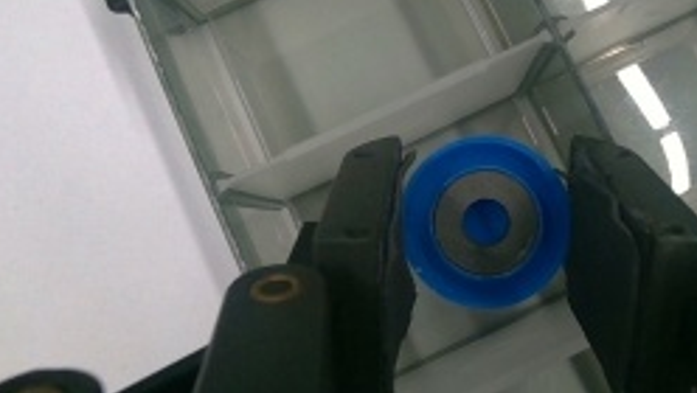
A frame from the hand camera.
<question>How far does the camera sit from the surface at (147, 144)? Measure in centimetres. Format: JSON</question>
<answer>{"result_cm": 15.2}</answer>
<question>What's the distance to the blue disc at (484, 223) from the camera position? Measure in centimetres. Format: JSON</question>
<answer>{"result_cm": 9.2}</answer>
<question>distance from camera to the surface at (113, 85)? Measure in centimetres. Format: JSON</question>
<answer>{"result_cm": 15.4}</answer>
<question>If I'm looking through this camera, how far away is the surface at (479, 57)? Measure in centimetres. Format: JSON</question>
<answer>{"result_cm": 14.2}</answer>
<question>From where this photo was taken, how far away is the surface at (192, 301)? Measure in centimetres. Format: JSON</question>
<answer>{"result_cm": 14.8}</answer>
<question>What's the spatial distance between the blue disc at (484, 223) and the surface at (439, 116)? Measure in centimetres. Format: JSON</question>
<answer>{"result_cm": 3.9}</answer>
